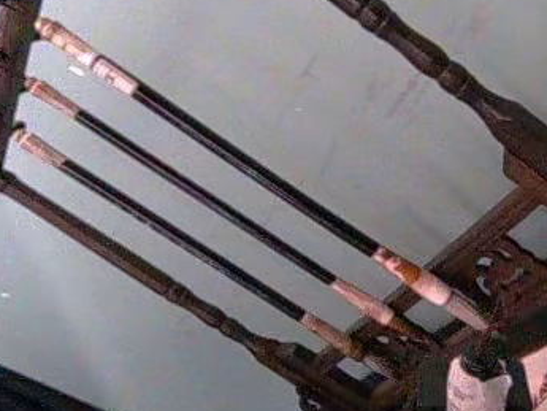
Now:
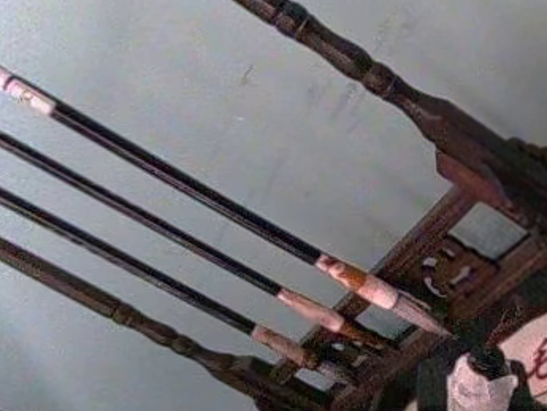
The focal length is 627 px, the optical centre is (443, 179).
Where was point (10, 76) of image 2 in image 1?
[97, 56]
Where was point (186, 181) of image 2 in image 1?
[255, 167]
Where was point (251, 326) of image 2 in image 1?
[300, 313]
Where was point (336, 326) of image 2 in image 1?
[386, 318]
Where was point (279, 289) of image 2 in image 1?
[334, 279]
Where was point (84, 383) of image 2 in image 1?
[119, 359]
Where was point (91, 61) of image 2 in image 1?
[159, 45]
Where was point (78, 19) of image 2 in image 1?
[151, 4]
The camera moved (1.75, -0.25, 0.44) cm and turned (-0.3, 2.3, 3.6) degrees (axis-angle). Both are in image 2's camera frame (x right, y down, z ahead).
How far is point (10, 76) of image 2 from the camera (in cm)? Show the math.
Match in image 1: (97, 56)
Lens distortion: too large to triangulate
Depth by eye ≈ 26.7 cm
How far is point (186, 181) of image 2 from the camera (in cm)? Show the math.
Match in image 1: (255, 167)
Lens distortion: small
Without the rotation = (255, 167) rotated by (0.3, -2.3, -3.6) degrees = (227, 176)
Shift in x = 227 - 186 = 41 px
Pixels from centre = 227 - 443 = -216 px
Depth = (focal length × move right - pixels from centre × move ahead) / shift = (627 × 1.75 - (-216) × 0.44) / 41 = (1097.25 - (-95.04)) / 41 = 1192.29 / 41 = 29.1 cm
